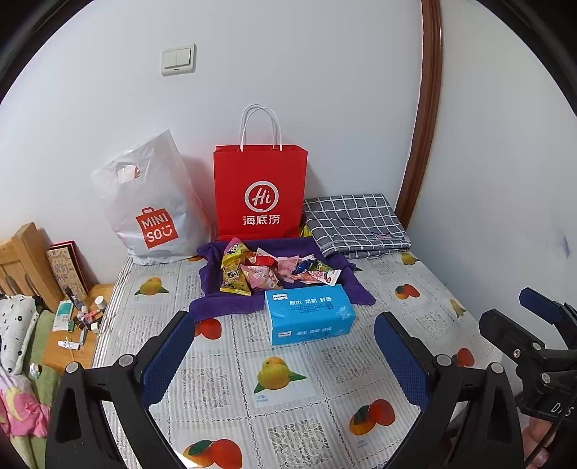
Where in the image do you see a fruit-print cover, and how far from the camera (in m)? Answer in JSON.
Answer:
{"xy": [289, 389], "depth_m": 0.302}

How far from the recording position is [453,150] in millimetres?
530

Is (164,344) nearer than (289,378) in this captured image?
Yes

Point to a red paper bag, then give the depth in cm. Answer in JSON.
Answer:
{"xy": [259, 191], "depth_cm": 52.9}

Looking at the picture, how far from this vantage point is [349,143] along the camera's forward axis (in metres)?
0.62

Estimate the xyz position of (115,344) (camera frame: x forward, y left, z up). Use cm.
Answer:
(31.4, 33.2, -18.4)

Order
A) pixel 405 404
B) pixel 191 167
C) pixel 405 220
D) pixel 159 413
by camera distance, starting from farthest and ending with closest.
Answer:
pixel 405 220, pixel 191 167, pixel 405 404, pixel 159 413

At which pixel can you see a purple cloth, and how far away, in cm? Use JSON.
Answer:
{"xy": [212, 304], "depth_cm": 40.5}

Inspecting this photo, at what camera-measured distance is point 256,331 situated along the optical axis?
400 millimetres

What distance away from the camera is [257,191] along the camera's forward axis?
52.8cm

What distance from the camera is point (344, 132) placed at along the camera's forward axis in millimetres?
598

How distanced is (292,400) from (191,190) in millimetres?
498

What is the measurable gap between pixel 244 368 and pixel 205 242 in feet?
1.17

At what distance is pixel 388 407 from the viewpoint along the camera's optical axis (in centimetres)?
27.0

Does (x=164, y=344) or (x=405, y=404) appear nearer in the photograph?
(x=164, y=344)

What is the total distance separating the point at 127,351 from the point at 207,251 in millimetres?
320

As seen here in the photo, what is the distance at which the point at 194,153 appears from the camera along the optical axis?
0.52 m

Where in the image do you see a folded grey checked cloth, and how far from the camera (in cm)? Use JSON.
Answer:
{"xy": [357, 225], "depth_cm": 67.1}

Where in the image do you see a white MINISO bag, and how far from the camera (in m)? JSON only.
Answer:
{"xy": [152, 213], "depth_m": 0.444}

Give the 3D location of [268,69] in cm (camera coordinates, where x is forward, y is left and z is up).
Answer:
(43.4, 4.2, 47.0)

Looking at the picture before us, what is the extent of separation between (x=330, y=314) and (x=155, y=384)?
34.1cm

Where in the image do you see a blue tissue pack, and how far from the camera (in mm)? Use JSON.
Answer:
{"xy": [308, 314], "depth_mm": 367}

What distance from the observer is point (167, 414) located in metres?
0.23
